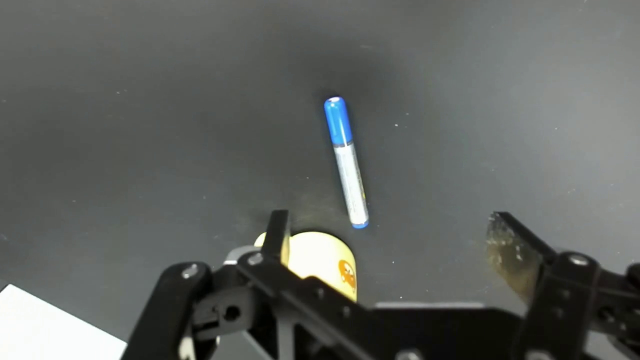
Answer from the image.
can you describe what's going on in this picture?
a camera looks down past a black gripper at a dark, mostly empty surface. a marker with a blue cap lies near the middle, and a pale yellow cup-like object with an orange design is partly hidden behind the gripper. something flat and white pokes into the bottom left corner.
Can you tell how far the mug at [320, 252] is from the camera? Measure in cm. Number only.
36.3
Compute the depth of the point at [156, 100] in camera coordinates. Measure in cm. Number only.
32.4
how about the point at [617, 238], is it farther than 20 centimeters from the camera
Yes
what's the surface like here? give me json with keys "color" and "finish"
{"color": "dark grey", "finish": "mostly smooth with a few small specks"}
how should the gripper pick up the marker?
close the fingers across the middle of its barrel, from its two long sides.
